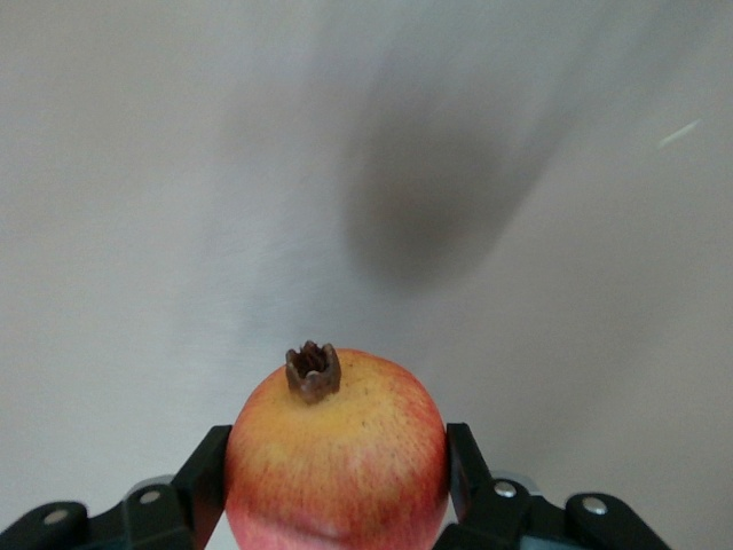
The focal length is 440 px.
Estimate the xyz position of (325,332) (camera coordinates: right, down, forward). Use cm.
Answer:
(-2.5, 3.2, 25.7)

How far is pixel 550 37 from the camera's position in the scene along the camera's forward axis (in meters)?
0.181

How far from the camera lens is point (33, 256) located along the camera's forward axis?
24.3 centimetres

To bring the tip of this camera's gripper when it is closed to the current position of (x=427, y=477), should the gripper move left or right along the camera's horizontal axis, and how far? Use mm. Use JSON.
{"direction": "right", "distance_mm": 27}

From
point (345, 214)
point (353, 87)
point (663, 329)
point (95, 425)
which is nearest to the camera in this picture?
point (353, 87)

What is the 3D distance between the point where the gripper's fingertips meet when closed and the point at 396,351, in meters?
0.101

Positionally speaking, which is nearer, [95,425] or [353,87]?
[353,87]

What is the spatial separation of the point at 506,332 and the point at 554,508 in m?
0.147

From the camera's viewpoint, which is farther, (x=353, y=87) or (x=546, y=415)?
(x=546, y=415)

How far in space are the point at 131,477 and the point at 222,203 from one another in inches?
9.34

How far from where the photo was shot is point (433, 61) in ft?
0.617

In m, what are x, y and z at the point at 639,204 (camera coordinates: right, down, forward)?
(0.130, -0.035, 0.212)

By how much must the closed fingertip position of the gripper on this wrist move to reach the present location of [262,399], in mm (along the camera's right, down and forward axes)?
(-23, -21, -23)

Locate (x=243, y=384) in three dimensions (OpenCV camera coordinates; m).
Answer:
(-0.079, 0.068, 0.279)

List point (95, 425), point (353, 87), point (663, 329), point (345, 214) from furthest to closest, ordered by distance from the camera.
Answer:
1. point (95, 425)
2. point (663, 329)
3. point (345, 214)
4. point (353, 87)

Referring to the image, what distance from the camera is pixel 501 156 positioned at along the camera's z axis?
0.205 meters

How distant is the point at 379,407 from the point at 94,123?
0.189m

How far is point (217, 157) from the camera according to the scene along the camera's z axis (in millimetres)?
213

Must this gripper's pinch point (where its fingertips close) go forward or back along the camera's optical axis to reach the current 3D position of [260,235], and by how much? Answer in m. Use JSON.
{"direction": "forward", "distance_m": 0.067}

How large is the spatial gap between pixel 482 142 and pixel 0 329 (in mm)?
300

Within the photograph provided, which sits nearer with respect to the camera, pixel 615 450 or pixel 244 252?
pixel 244 252

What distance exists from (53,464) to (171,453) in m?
0.095

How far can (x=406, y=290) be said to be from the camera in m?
0.241

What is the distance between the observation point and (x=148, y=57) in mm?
193

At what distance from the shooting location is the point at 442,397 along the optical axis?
275 millimetres

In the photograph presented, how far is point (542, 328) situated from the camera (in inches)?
9.75

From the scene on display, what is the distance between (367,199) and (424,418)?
0.118 m
